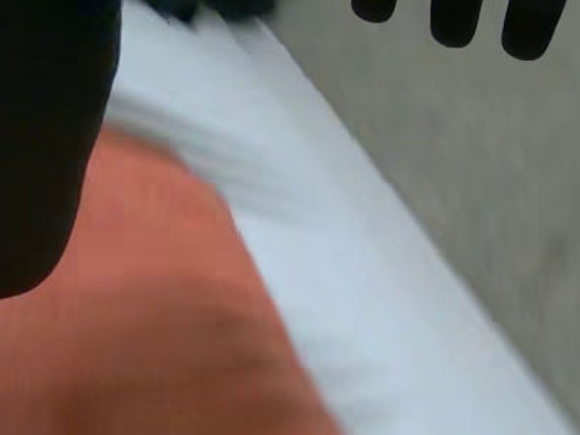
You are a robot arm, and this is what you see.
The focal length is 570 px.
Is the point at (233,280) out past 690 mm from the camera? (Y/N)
N.
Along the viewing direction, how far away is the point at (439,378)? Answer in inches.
The point at (439,378) sits about 15.8 in away.
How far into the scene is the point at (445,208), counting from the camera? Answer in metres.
0.690 m from the camera.
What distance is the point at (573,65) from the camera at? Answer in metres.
0.613 m.
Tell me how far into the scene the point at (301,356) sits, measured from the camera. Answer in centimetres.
Approximately 30.8 cm.
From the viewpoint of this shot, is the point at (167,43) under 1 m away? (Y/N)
Y.
